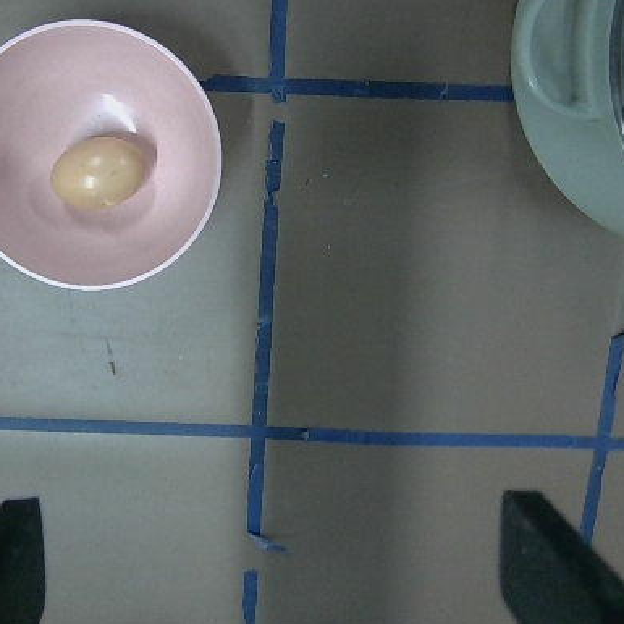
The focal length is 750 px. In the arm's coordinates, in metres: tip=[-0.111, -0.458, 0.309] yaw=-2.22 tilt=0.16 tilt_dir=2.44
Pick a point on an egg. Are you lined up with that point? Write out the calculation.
Egg: pixel (101, 172)
Where the gripper would land: (231, 206)
Error right in the picture: about -0.075 m
Error up in the picture: about 0.029 m
Picture right, in the arm's axes = (cos(yaw), sin(yaw)) = (cos(-2.22), sin(-2.22)) = (-0.605, -0.797)
Picture up, in the arm's axes = (-sin(yaw), cos(yaw)) = (0.797, -0.605)
Move = error right * picture right + error up * picture up = -0.075 * (-0.605, -0.797) + 0.029 * (0.797, -0.605) = (0.068, 0.042) m
New position = tip + move = (-0.111, -0.458) + (0.068, 0.042) = (-0.043, -0.416) m
Distance to move = sqrt(0.068^2 + 0.042^2) = 0.080 m
Lined up (within 0.02 m)? 0.080 >= 0.02, so no
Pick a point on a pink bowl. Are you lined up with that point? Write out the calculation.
Pink bowl: pixel (71, 81)
Where the gripper would land: (231, 206)
Error right in the picture: about -0.093 m
Error up in the picture: about 0.078 m
Picture right, in the arm's axes = (cos(yaw), sin(yaw)) = (cos(-2.22), sin(-2.22)) = (-0.605, -0.797)
Picture up, in the arm's axes = (-sin(yaw), cos(yaw)) = (0.797, -0.605)
Move = error right * picture right + error up * picture up = -0.093 * (-0.605, -0.797) + 0.078 * (0.797, -0.605) = (0.118, 0.027) m
New position = tip + move = (-0.111, -0.458) + (0.118, 0.027) = (0.007, -0.431) m
Distance to move = sqrt(0.118^2 + 0.027^2) = 0.121 m
Lined up (within 0.02 m)? 0.121 >= 0.02, so no
